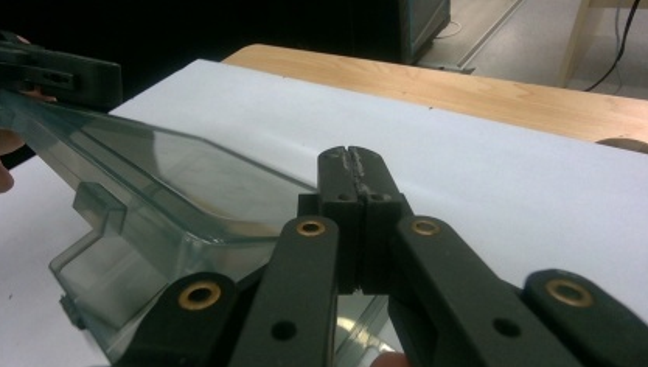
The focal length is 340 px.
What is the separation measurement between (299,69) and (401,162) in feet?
0.894

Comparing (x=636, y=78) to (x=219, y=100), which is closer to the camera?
(x=219, y=100)

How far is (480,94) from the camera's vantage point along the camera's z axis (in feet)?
1.170

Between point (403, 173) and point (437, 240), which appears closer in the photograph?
point (437, 240)

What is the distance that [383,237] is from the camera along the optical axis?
8.1 cm

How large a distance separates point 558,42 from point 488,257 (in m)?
1.920

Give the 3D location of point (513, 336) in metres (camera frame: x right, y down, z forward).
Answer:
(0.027, 0.022, 0.049)

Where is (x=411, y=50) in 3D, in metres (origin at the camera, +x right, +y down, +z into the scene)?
(0.404, -0.617, 1.564)

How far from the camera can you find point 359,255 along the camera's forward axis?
0.277 ft

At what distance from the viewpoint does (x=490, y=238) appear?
0.703 feet

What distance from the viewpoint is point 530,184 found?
0.779 feet

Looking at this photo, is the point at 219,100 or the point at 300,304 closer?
the point at 300,304

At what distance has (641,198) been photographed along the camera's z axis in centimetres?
21.2

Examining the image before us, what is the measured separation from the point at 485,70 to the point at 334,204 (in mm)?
1796

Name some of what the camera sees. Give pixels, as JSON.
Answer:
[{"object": "slanting lid", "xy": [151, 190]}]

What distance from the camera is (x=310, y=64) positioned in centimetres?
48.9

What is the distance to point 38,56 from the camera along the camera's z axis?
178 millimetres

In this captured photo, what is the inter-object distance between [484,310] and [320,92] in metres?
0.357
